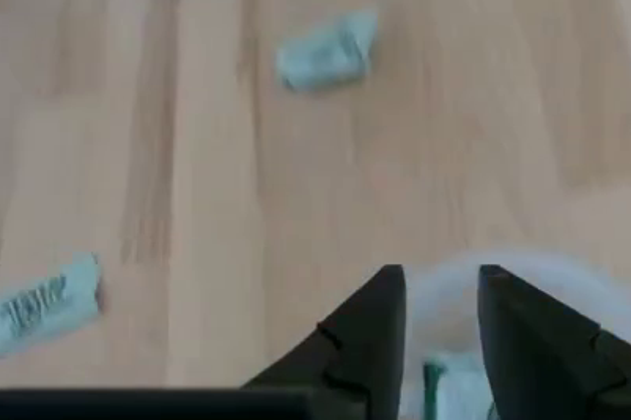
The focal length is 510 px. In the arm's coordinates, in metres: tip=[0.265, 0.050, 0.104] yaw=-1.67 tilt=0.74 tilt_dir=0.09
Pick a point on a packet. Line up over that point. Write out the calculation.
Packet: at (458, 400)
Spot straight below the gripper: (462, 335)
Offset right in the picture ~ -0.002 m
Offset up in the picture ~ -0.025 m
Picture right, in the arm's axes = (cos(yaw), sin(yaw)) = (cos(-1.67), sin(-1.67)) = (-0.099, -0.995)
Picture up, in the arm's axes = (-sin(yaw), cos(yaw)) = (0.995, -0.099)
Move = offset right * picture right + offset up * picture up = -0.002 * (-0.099, -0.995) + (-0.025) * (0.995, -0.099) = (-0.025, 0.004) m
New position = tip + move = (0.265, 0.050) + (-0.025, 0.004) = (0.240, 0.054) m
Length of the move = sqrt((-0.025)**2 + 0.004**2) = 0.025 m
Lined up before the move (within 0.02 m)? 0.025 >= 0.02, so no
